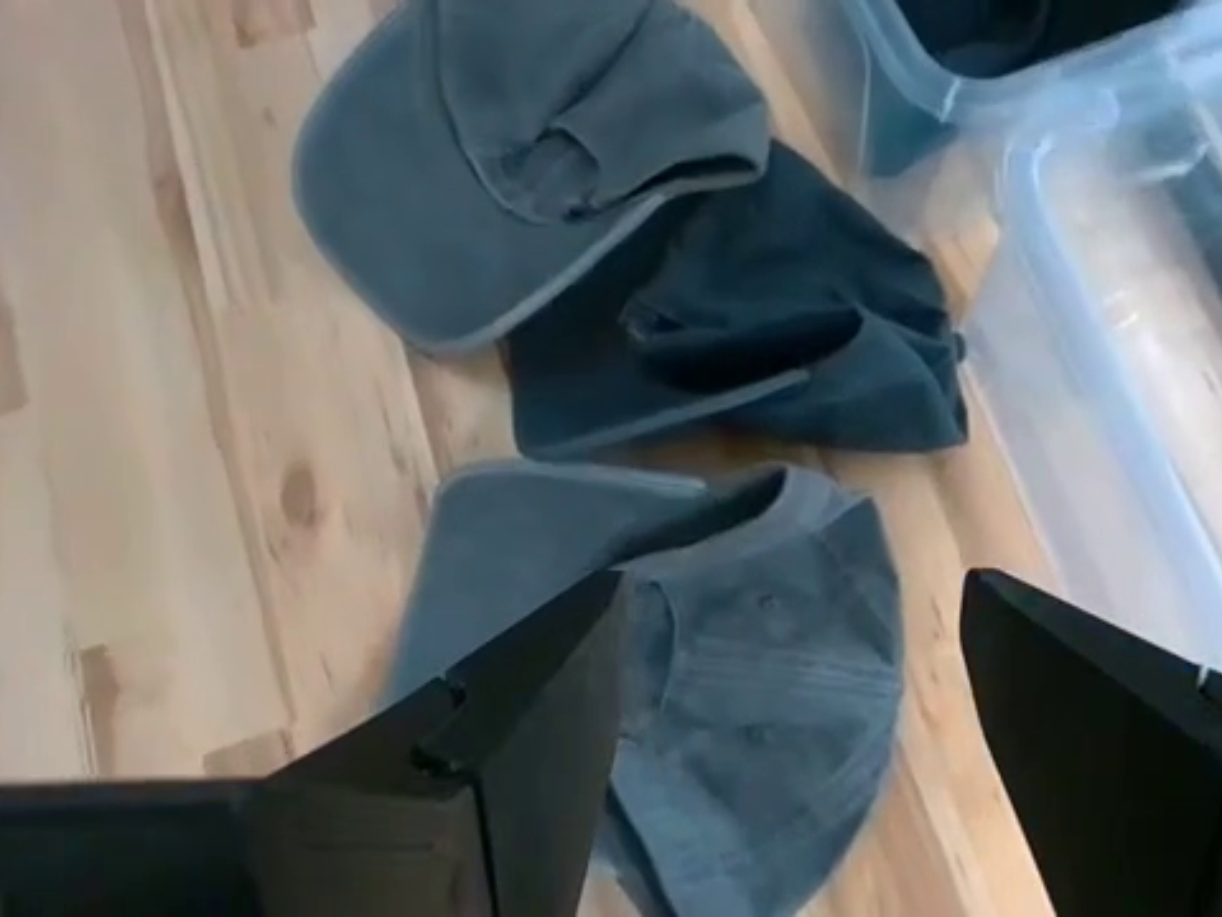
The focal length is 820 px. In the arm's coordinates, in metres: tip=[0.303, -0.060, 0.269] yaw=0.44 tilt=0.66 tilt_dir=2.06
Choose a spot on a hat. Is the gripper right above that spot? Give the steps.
Hat: at (520, 118)
Going straight down, the gripper lands at: (777, 675)
Error right in the picture: about -0.131 m
Error up in the picture: about 0.279 m
Picture right, in the arm's axes = (cos(yaw), sin(yaw)) = (cos(0.44), sin(0.44)) = (0.905, 0.426)
Picture up, in the arm's axes = (-sin(yaw), cos(yaw)) = (-0.426, 0.905)
Move = error right * picture right + error up * picture up = -0.131 * (0.905, 0.426) + 0.279 * (-0.426, 0.905) = (-0.237, 0.197) m
Goal = tip + move = (0.303, -0.060) + (-0.237, 0.197) = (0.066, 0.137) m
Length of the move = sqrt((-0.237)^2 + 0.197^2) = 0.308 m
Lined up (within 0.02 m)? 0.308 >= 0.02, so no
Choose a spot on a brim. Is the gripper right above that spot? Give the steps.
Brim: at (451, 266)
Going straight down, the gripper lands at: (777, 675)
Error right in the picture: about -0.160 m
Error up in the picture: about 0.197 m
Picture right, in the arm's axes = (cos(yaw), sin(yaw)) = (cos(0.44), sin(0.44)) = (0.905, 0.426)
Picture up, in the arm's axes = (-sin(yaw), cos(yaw)) = (-0.426, 0.905)
Move = error right * picture right + error up * picture up = -0.160 * (0.905, 0.426) + 0.197 * (-0.426, 0.905) = (-0.229, 0.110) m
Goal = tip + move = (0.303, -0.060) + (-0.229, 0.110) = (0.074, 0.050) m
Length of the move = sqrt((-0.229)^2 + 0.110^2) = 0.254 m
Lined up (within 0.02 m)? 0.254 >= 0.02, so no
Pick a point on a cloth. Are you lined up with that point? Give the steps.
Cloth: at (780, 340)
Going straight down, the gripper lands at: (777, 675)
Error right in the picture: about 0.001 m
Error up in the picture: about 0.124 m
Picture right, in the arm's axes = (cos(yaw), sin(yaw)) = (cos(0.44), sin(0.44)) = (0.905, 0.426)
Picture up, in the arm's axes = (-sin(yaw), cos(yaw)) = (-0.426, 0.905)
Move = error right * picture right + error up * picture up = 0.001 * (0.905, 0.426) + 0.124 * (-0.426, 0.905) = (-0.052, 0.113) m
Goal = tip + move = (0.303, -0.060) + (-0.052, 0.113) = (0.251, 0.053) m
Length of the move = sqrt((-0.052)^2 + 0.113^2) = 0.124 m
Lined up (within 0.02 m)? 0.124 >= 0.02, so no
